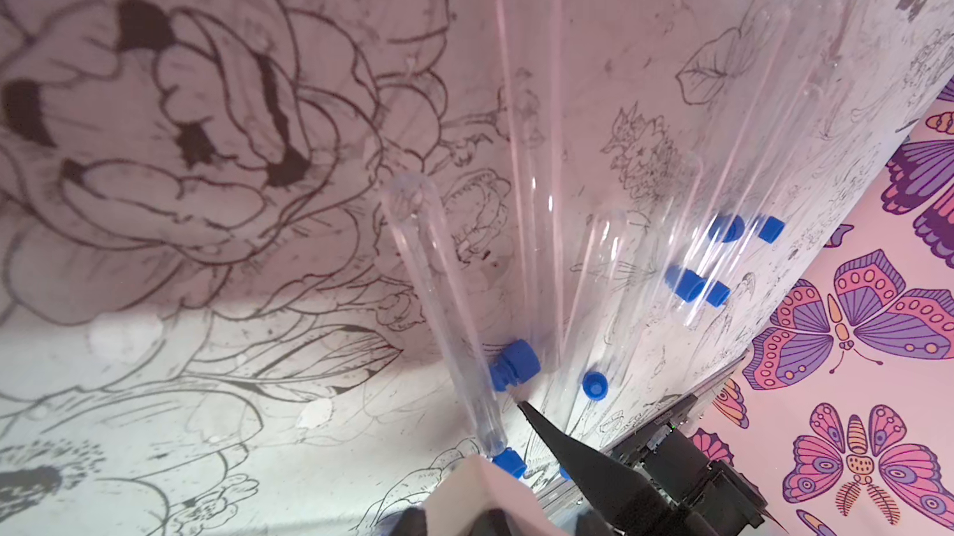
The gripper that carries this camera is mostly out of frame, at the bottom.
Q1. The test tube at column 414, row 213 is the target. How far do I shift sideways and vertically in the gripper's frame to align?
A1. Go 2.2 centimetres left and 5.6 centimetres up.

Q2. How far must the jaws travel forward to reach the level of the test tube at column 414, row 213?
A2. Estimated 4.3 centimetres.

